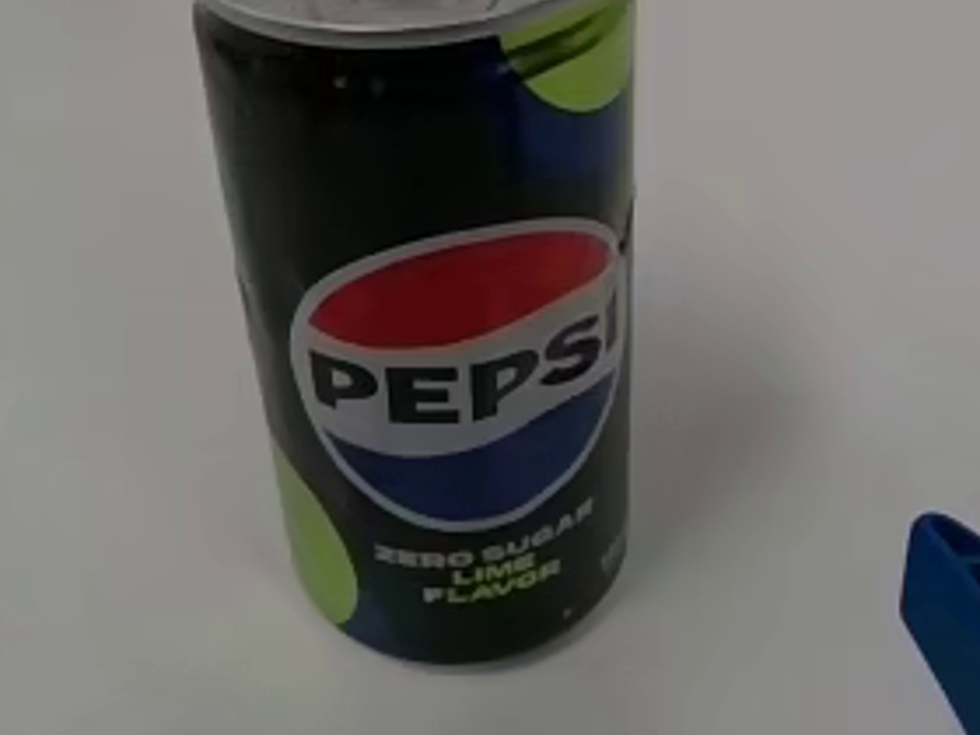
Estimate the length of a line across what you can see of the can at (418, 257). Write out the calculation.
True span ≈ 4.8 cm
Endpoints: (239, 257), (628, 257)
Span in pixels = 628 - 239 = 389 px
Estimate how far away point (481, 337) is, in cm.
16.2
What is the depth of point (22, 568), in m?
0.219
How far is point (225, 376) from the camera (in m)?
0.254
